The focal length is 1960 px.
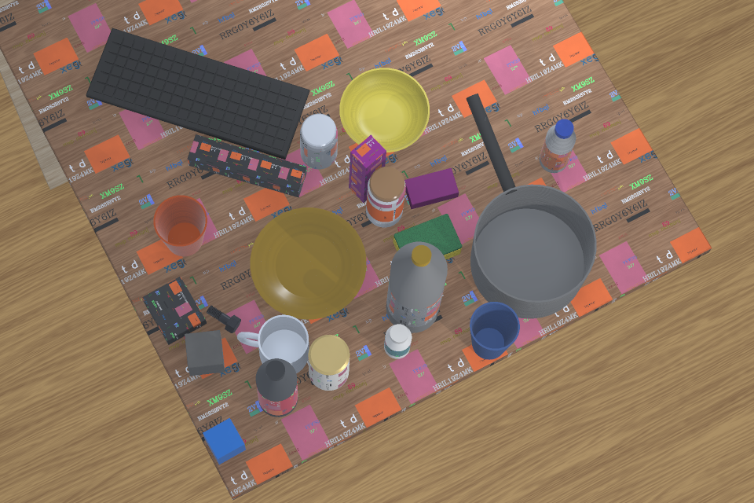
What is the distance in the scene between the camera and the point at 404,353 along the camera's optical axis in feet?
10.53

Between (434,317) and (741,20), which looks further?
(741,20)

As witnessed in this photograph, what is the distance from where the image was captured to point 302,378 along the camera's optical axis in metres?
3.22

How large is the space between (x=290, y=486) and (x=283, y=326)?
976 millimetres

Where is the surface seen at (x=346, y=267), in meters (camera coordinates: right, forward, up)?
(-0.050, 3.271, -0.027)

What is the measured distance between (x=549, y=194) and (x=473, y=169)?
0.538 ft

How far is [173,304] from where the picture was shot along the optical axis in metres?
3.23

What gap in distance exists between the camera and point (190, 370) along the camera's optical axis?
10.440ft

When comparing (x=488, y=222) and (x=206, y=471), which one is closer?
(x=488, y=222)

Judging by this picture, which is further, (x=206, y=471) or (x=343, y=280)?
(x=206, y=471)

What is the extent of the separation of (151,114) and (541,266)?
0.71 m

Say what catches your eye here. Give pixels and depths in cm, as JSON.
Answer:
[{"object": "mug", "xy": [280, 341], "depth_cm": 323.6}, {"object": "box", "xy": [174, 310], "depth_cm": 322.2}]

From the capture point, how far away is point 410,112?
11.004 feet

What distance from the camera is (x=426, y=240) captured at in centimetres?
325.4

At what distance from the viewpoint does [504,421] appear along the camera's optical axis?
4.18 metres

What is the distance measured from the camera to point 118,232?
3286 mm

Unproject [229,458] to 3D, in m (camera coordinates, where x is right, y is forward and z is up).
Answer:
(-0.239, 3.180, -0.335)

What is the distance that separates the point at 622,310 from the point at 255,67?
48.43 inches
